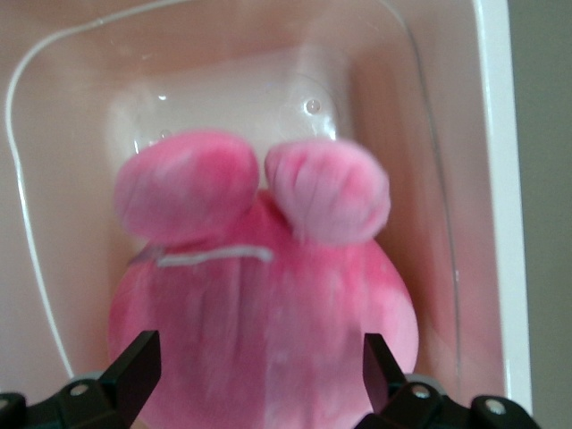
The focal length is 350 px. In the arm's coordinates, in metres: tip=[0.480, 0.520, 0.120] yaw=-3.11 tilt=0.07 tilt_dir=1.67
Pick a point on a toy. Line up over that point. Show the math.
Toy: pixel (263, 285)
Spot straight below the gripper: (265, 340)
Gap right in the picture ≈ 0.000 m
Gap up in the picture ≈ 0.023 m
Picture right, in the arm's axes = (cos(yaw), sin(yaw)) = (cos(-3.11), sin(-3.11)) = (-1.000, -0.032)
Picture up, in the arm's axes = (-sin(yaw), cos(yaw)) = (0.032, -1.000)
Move = gap right × picture right + gap up × picture up = 0.000 × (-1.000, -0.032) + 0.023 × (0.032, -1.000) = (0.001, -0.023) m
Goal = tip + move = (0.480, 0.520) + (0.001, -0.023) = (0.481, 0.497) m
Length of the move = √(0.001² + (-0.023)²) = 0.023 m
Lined up before the move (within 0.02 m)? 0.023 ≥ 0.02, so no
